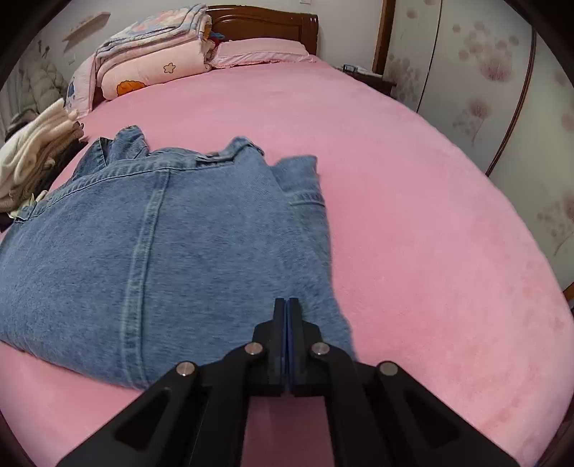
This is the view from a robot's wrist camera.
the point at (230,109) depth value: 37.4 cm
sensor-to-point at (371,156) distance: 26.3 cm
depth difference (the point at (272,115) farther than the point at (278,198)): 18.1 cm
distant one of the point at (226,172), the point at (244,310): the point at (226,172)
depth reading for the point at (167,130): 32.0 cm
